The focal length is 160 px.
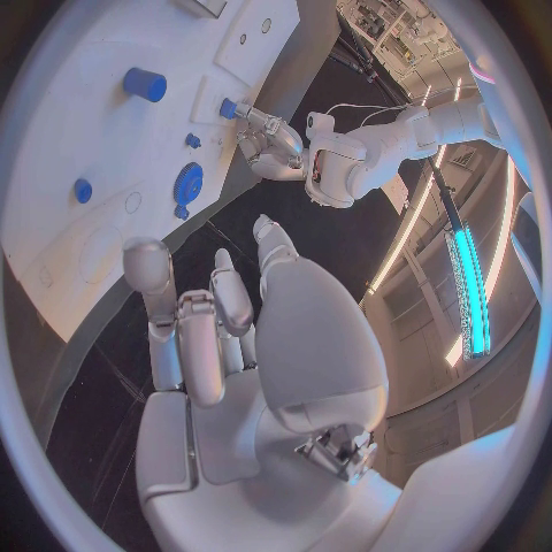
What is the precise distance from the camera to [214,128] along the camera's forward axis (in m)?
0.195

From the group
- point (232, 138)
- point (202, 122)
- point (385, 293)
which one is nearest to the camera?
point (202, 122)

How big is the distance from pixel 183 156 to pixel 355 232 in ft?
3.439

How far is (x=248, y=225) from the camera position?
0.964 m

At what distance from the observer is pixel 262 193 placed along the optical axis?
2.996 feet

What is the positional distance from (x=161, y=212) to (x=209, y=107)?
141 millimetres

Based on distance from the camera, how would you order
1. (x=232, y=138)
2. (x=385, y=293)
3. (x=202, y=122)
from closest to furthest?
(x=202, y=122) < (x=232, y=138) < (x=385, y=293)

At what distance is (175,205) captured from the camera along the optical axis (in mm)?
222

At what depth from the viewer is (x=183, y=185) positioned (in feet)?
0.642

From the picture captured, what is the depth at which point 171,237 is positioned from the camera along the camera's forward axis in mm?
266

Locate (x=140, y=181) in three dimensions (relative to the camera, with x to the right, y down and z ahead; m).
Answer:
(-0.148, -0.087, 0.129)

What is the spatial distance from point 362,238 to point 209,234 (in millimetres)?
1022

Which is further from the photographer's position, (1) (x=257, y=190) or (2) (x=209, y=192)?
(1) (x=257, y=190)

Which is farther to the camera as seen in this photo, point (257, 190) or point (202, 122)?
point (257, 190)

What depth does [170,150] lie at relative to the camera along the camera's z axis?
146 millimetres

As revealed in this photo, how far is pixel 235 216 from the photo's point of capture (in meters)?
0.955

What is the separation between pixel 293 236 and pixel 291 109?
1.977 ft

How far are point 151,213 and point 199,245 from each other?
2.394 ft

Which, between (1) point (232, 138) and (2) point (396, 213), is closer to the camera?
(1) point (232, 138)

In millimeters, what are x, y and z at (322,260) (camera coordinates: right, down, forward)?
(353, -81, 1011)

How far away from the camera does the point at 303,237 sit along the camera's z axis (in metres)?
0.978

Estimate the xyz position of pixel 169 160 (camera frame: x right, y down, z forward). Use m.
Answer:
(-0.130, -0.119, 0.155)

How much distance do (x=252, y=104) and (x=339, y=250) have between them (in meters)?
0.919
